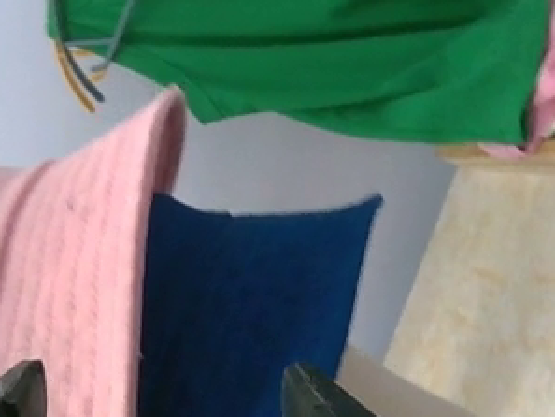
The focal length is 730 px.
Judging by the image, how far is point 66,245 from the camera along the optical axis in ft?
0.643

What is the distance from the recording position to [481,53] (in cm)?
66.0

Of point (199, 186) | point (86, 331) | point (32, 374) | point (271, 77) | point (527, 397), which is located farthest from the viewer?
point (199, 186)

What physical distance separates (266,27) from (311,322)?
1.883 ft

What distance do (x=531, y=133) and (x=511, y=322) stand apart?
0.171 meters

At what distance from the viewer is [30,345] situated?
18.8 cm

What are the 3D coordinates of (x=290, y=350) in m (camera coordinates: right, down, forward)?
(0.003, 0.039, 0.200)

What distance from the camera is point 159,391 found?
19.4 cm

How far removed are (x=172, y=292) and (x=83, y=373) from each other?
4.1 centimetres

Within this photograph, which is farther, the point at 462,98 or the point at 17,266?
the point at 462,98

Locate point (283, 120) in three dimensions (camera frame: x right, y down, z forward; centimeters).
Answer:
(0.4, -10.3, 89.0)

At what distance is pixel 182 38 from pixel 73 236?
0.574m

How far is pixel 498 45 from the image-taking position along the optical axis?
0.647m

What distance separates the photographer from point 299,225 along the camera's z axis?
23.2cm

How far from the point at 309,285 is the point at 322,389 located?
94 mm

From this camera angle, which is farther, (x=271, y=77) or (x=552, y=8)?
(x=271, y=77)

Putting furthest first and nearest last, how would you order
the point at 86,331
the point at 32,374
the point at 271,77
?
the point at 271,77
the point at 86,331
the point at 32,374

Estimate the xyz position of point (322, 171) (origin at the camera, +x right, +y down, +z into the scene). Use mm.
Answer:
(52, -44, 905)

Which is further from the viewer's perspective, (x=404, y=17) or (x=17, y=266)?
(x=404, y=17)

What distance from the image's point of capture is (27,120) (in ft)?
2.745

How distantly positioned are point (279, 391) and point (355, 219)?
0.063m

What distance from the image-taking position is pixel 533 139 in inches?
24.90

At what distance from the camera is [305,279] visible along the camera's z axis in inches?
8.50
